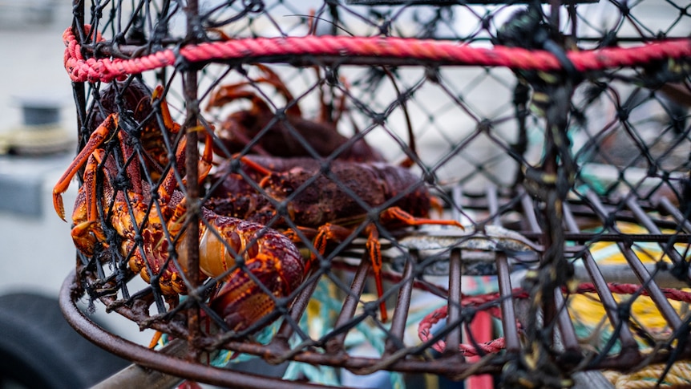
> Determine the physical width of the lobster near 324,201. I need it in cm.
11.2 cm
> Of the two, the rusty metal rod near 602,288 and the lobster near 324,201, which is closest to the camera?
the rusty metal rod
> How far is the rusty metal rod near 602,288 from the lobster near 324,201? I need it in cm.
32.5 cm
